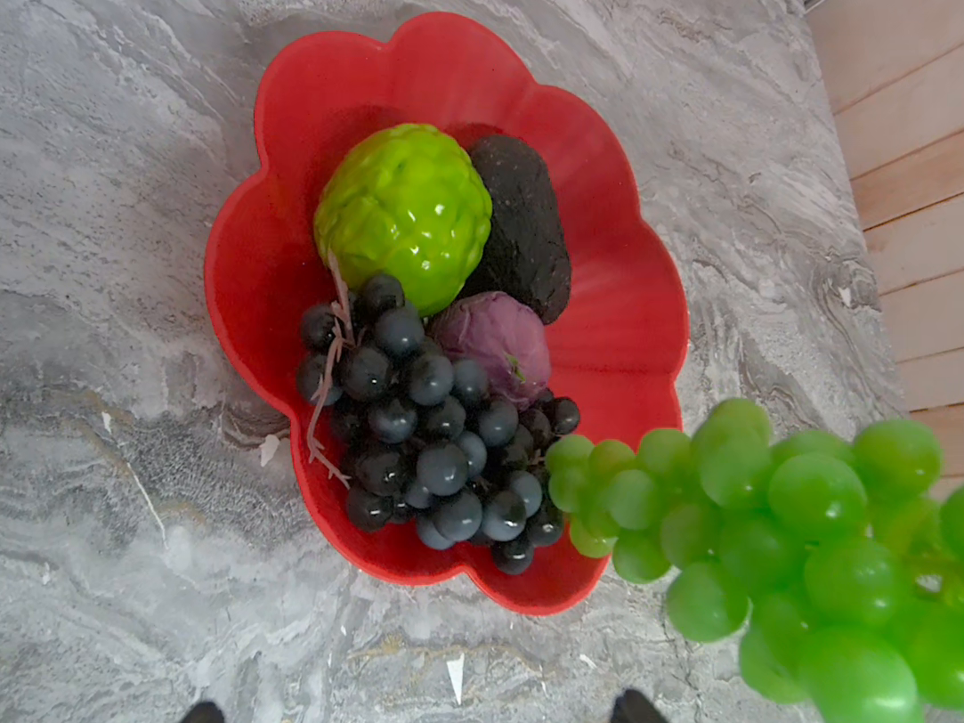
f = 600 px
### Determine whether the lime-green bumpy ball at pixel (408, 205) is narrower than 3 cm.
No.

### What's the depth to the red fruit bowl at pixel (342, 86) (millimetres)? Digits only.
257

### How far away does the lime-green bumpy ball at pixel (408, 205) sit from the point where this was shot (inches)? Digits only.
8.9

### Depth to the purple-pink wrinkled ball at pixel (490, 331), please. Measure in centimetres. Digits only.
25.6

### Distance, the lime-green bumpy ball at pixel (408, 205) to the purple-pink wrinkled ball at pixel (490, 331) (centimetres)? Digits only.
6.2

